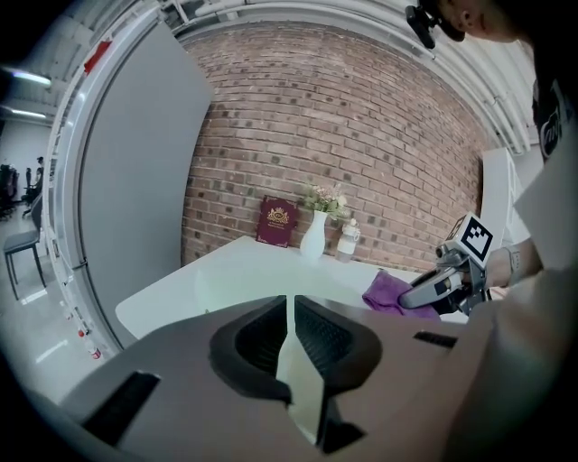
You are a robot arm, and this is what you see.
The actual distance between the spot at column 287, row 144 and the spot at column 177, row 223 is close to 69 cm.
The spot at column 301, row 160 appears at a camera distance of 62 cm.
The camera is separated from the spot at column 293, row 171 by 63 cm.
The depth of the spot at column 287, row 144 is 61 cm.
